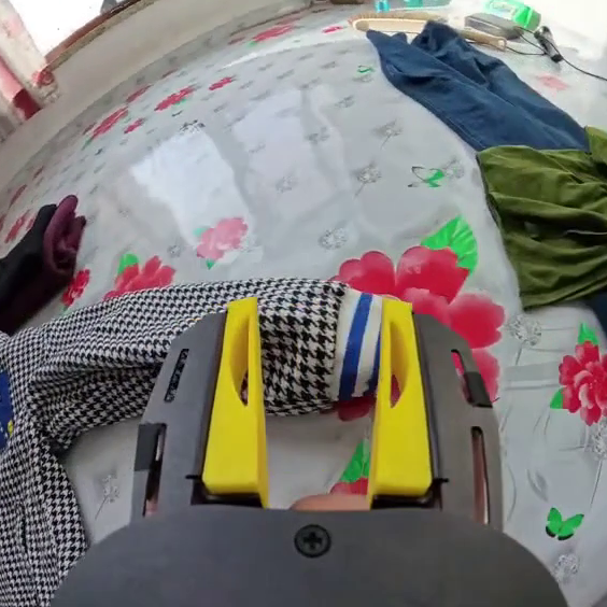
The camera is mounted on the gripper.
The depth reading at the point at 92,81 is 1.25 meters.
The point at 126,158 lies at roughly 0.81 meters from the camera.
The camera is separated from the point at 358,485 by 0.26 meters.
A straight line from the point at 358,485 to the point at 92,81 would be 2.22 meters long.
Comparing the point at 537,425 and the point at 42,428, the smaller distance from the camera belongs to the point at 537,425.
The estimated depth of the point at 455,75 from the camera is 0.52 meters.
